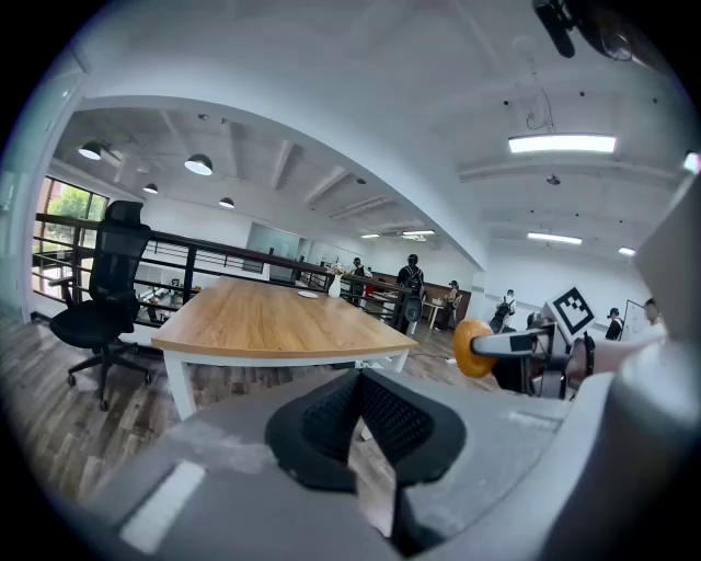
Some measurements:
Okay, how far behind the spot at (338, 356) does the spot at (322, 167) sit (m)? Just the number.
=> 3.47
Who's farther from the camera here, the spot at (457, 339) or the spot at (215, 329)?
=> spot at (215, 329)
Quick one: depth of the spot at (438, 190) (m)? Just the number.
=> 2.49
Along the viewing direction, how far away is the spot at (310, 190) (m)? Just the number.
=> 5.46
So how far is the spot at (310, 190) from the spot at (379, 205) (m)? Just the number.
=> 2.59
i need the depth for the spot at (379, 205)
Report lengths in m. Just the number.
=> 5.06
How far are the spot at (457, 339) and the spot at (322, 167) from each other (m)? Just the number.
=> 5.18
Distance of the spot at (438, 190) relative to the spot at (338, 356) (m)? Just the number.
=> 3.12
